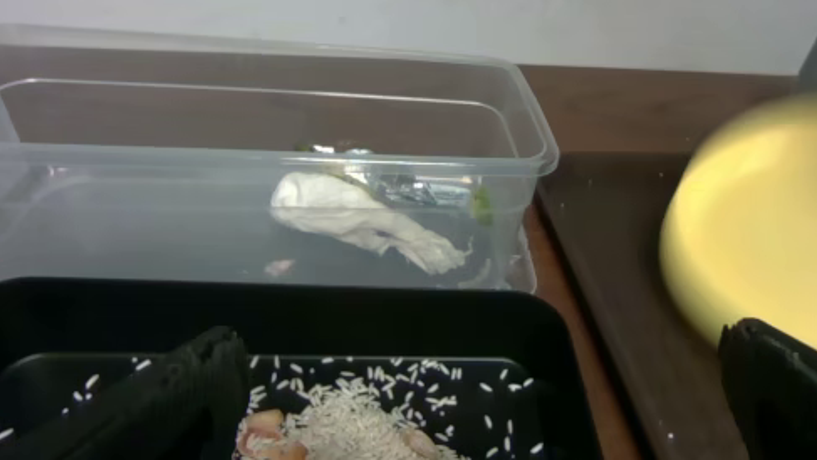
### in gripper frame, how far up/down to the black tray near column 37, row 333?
Down: 10.8 cm.

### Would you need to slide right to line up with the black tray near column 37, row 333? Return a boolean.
False

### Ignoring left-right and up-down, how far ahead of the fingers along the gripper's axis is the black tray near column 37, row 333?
11.5 cm.

